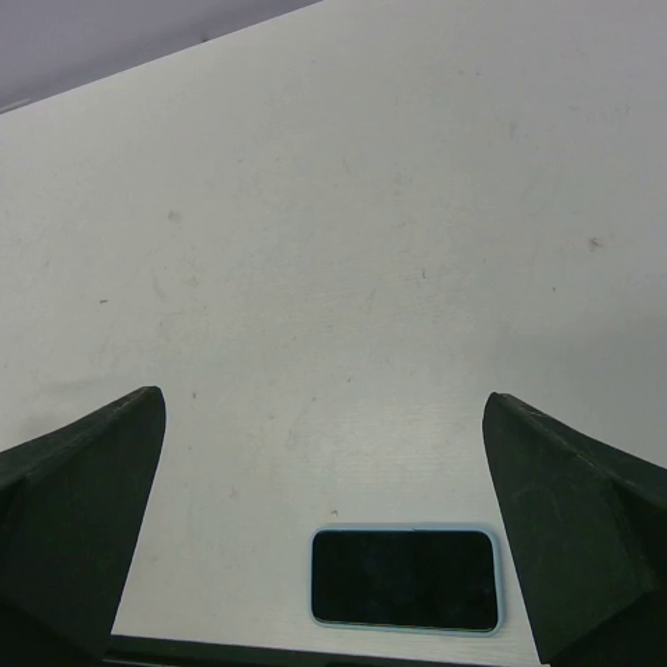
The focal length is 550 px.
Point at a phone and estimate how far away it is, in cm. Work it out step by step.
Location: (400, 577)
Opposite edges: (311, 579), (498, 579)
Span in pixels = 498 - 311 = 187 px
Actual span ≈ 14.8 cm
Depth = focal length * actual span / span in pixels = 550 * 14.8 / 187 = 43.5 cm
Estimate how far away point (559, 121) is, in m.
0.498
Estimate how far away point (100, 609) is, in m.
0.108
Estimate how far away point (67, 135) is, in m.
0.769
